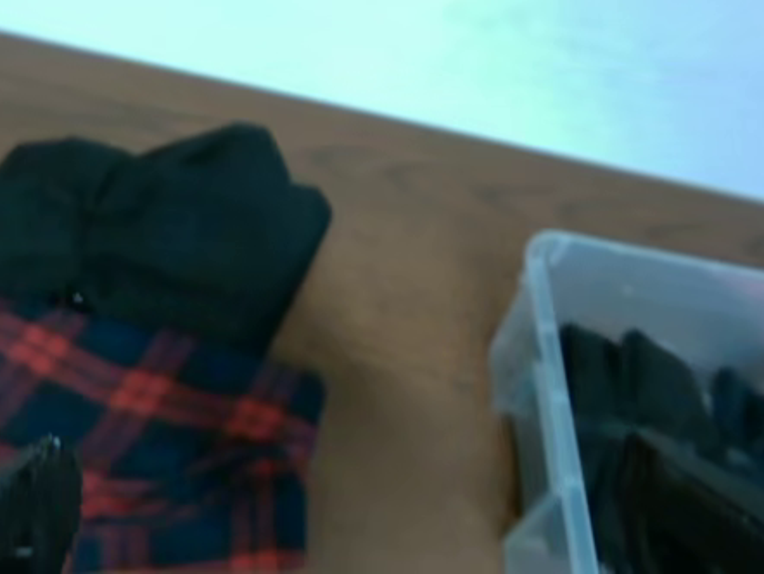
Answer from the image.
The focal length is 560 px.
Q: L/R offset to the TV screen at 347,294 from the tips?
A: no TV screen in view
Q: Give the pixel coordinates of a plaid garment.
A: 38,384
